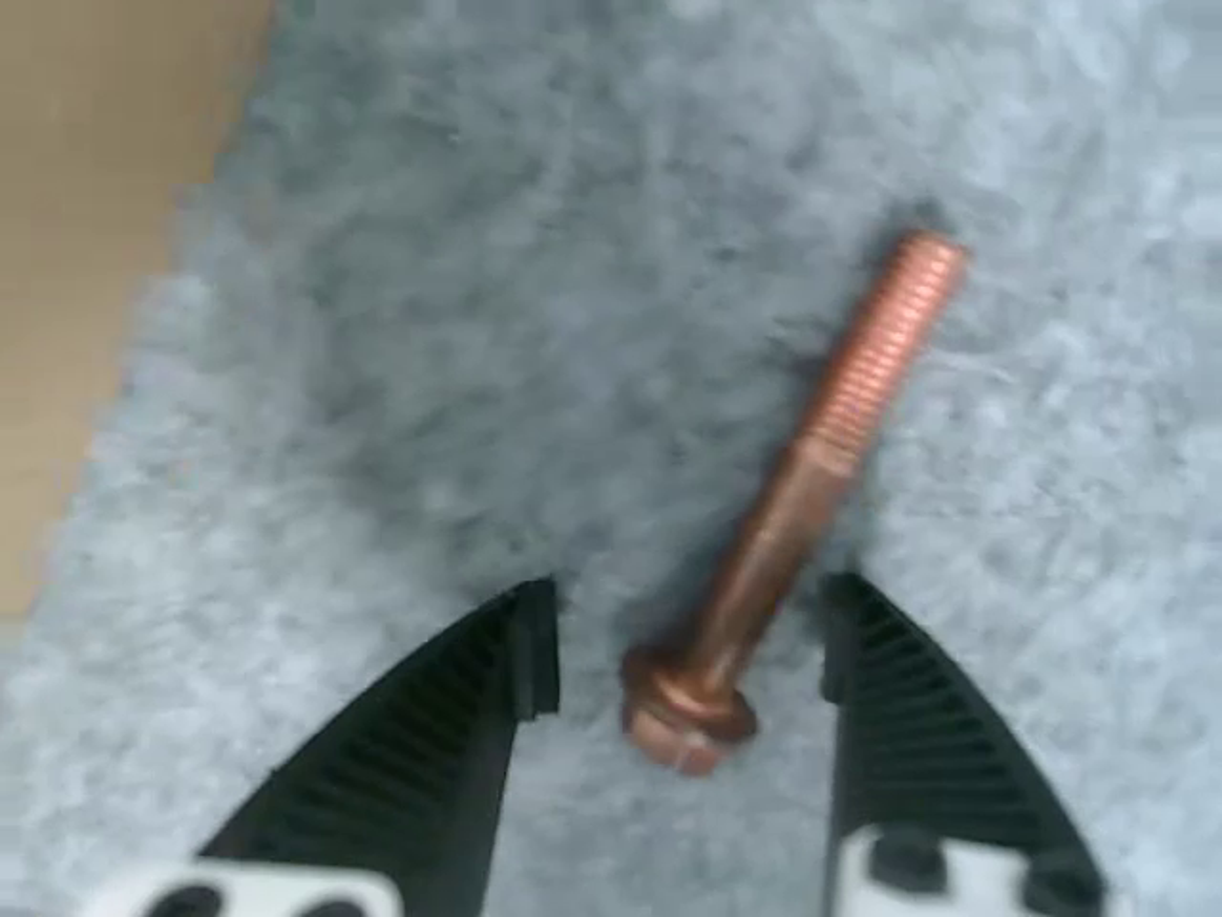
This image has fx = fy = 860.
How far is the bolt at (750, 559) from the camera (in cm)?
11.1
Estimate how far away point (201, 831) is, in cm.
13.9
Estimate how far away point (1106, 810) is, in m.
0.14
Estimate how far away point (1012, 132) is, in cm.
10.5
